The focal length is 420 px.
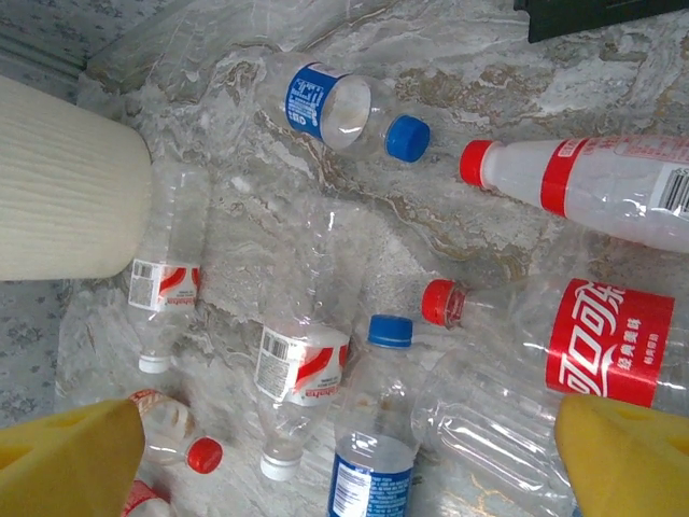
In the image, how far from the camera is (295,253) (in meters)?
0.36

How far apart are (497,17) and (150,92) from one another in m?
0.47

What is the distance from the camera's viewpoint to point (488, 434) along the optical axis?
28.1 cm

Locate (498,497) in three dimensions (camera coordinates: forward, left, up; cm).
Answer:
(27.4, -10.0, -15.6)

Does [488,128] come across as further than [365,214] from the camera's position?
No

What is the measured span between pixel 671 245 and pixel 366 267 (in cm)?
20.3

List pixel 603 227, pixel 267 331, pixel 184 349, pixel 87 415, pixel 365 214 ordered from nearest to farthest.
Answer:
1. pixel 87 415
2. pixel 603 227
3. pixel 267 331
4. pixel 365 214
5. pixel 184 349

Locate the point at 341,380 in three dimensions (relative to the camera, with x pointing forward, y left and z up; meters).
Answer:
(0.351, 0.003, -0.102)

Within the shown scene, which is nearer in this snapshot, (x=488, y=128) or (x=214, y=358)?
(x=488, y=128)

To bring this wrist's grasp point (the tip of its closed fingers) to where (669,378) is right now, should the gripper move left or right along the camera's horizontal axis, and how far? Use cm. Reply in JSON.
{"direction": "right", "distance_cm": 14.8}

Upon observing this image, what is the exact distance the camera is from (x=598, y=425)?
0.260 feet

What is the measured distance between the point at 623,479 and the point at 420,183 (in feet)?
0.89

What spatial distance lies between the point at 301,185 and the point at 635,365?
0.968ft

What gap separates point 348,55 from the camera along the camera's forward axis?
376mm

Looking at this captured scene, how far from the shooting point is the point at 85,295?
638 mm

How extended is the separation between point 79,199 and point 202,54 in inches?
8.85

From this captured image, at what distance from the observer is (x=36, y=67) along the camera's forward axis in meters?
0.71

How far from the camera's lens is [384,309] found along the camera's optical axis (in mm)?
334

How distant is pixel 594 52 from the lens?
261 mm

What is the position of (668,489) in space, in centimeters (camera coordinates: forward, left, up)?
(6.3, -4.9, -3.5)

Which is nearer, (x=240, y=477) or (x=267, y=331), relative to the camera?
(x=267, y=331)

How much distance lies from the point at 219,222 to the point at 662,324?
0.40 meters

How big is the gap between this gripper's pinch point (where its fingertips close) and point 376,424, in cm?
21.9

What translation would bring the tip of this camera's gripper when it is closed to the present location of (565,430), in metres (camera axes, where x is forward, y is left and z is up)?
(-0.002, -0.047, -0.002)

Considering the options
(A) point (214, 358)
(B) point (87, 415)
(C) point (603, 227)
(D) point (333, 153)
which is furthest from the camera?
(A) point (214, 358)

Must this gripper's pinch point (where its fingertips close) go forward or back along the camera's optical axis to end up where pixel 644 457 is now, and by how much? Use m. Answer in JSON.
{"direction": "back", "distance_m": 0.025}

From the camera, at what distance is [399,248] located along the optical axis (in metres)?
0.33
